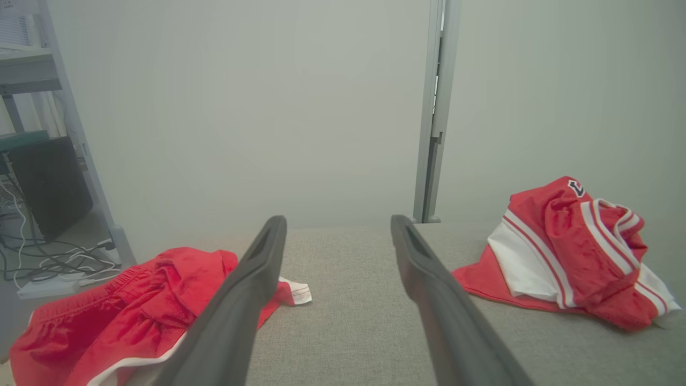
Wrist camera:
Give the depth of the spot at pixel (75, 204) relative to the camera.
approx. 144.4 cm
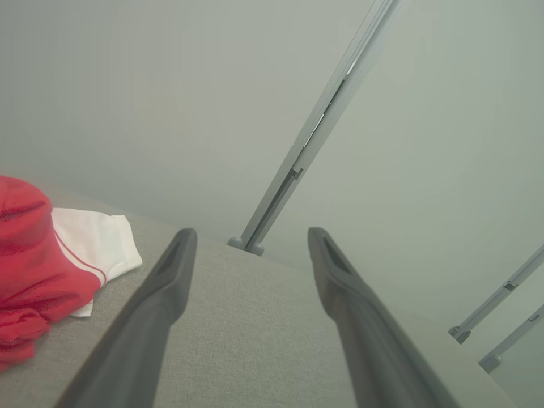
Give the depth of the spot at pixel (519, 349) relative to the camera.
approx. 99.4 cm
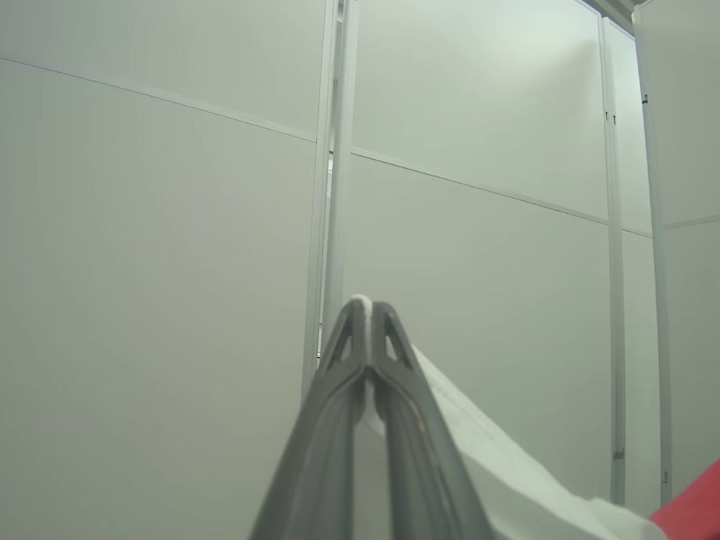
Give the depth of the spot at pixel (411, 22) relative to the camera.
approx. 90.7 cm
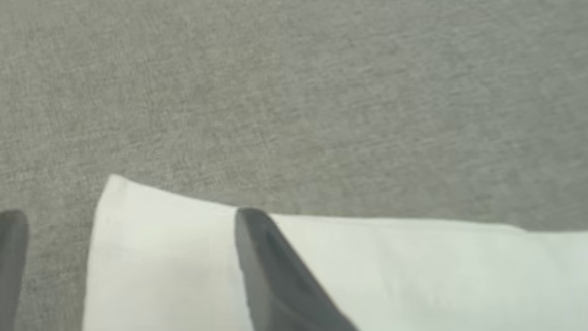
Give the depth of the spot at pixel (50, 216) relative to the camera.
approx. 11.4 cm
